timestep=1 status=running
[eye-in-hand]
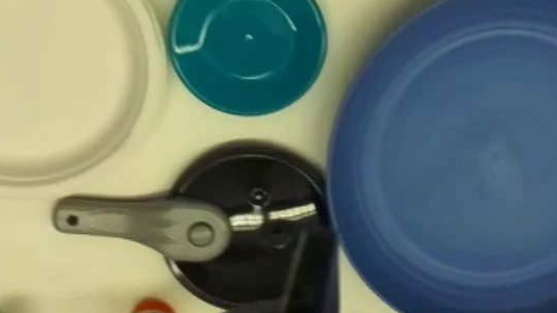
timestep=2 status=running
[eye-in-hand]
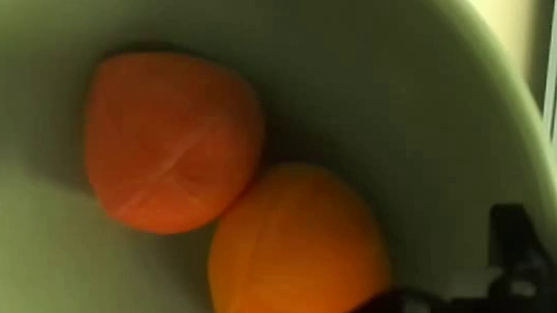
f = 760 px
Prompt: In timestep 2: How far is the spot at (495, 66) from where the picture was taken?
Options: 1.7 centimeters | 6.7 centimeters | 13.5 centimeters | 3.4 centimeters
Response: 13.5 centimeters

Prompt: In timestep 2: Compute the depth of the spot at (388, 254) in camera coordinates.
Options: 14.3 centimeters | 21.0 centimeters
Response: 21.0 centimeters

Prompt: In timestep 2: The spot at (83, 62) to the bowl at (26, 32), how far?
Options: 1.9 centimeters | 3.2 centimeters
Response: 1.9 centimeters

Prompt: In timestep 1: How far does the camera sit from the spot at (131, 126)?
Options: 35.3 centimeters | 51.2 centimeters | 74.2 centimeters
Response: 51.2 centimeters

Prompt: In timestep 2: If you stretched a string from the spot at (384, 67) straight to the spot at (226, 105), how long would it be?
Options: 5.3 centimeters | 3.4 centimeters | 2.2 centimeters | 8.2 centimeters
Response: 5.3 centimeters

